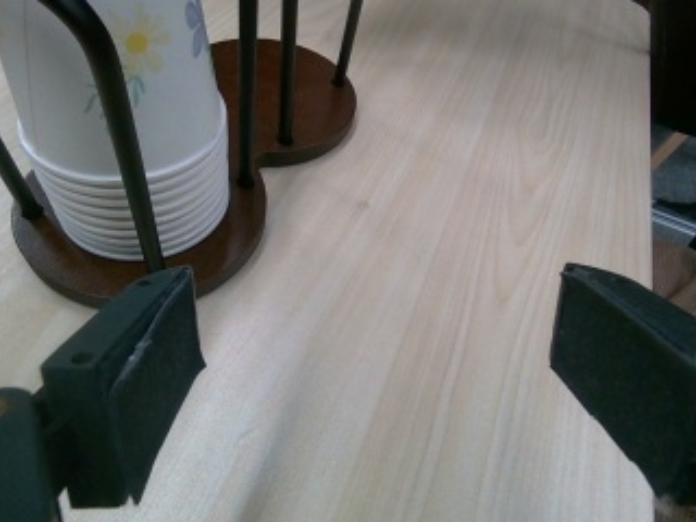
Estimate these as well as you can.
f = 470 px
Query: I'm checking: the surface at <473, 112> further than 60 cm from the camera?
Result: No.
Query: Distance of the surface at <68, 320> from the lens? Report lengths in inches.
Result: ~7.0 in.
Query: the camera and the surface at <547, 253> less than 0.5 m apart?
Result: Yes.
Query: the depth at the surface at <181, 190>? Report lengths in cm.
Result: ~16.6 cm.
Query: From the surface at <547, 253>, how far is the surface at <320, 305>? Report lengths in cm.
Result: ~12.3 cm.
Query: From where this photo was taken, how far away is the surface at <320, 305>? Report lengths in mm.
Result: ~201 mm.
